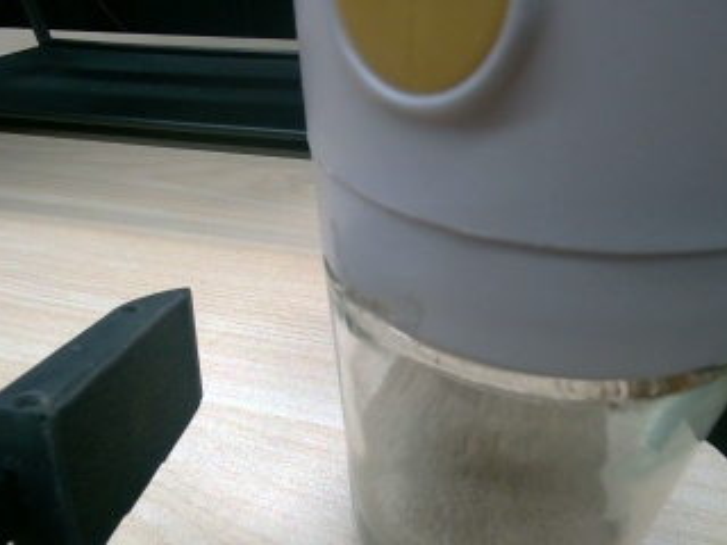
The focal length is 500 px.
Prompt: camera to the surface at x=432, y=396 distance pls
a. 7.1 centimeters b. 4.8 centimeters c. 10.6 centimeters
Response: a

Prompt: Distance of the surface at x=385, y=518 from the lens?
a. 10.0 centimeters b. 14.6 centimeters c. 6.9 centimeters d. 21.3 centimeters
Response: a

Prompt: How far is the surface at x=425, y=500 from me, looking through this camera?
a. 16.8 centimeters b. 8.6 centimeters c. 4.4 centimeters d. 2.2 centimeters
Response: b

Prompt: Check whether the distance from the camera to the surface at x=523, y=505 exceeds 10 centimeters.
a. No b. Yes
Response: a

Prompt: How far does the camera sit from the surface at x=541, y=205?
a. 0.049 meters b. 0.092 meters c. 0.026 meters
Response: a

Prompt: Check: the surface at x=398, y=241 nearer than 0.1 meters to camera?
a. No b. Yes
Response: b

